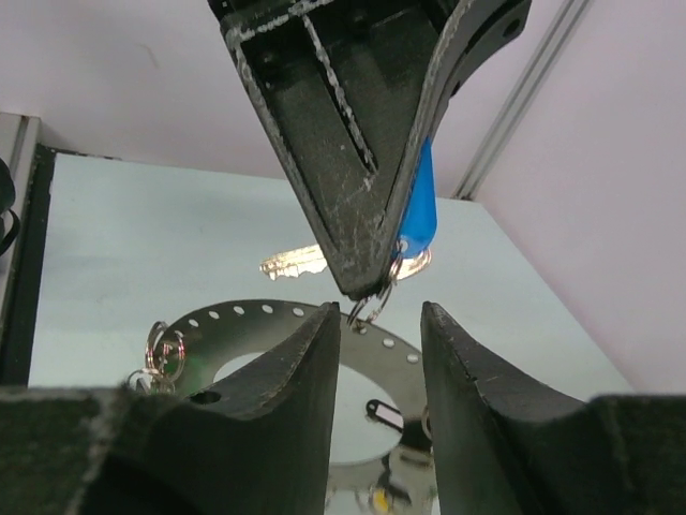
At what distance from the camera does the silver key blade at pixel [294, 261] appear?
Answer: The distance from the camera to the silver key blade at pixel [294, 261] is 5.9 inches.
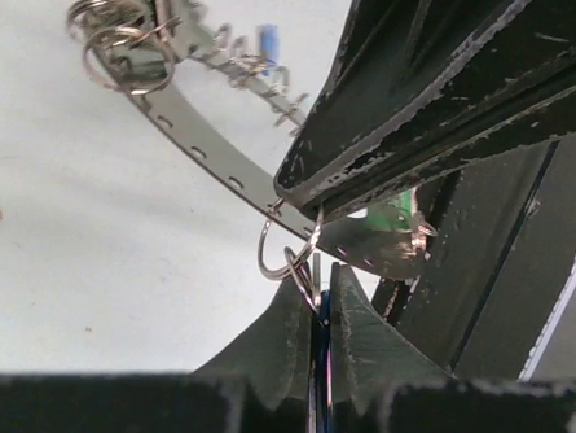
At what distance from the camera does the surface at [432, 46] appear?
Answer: The distance from the camera to the surface at [432, 46] is 4.2 inches.
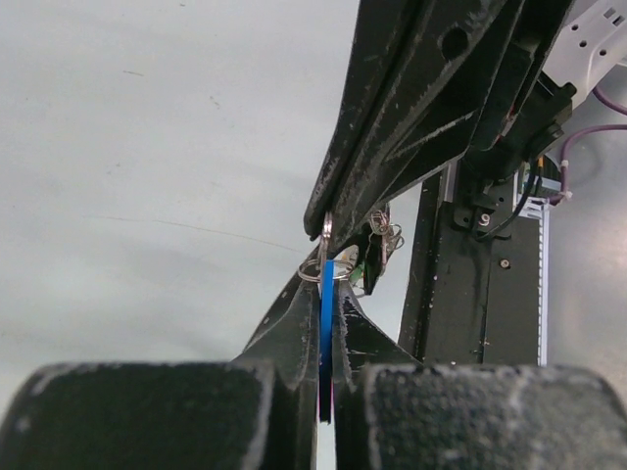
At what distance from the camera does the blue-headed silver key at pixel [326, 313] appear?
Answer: The distance from the camera to the blue-headed silver key at pixel [326, 313] is 4.3 inches.
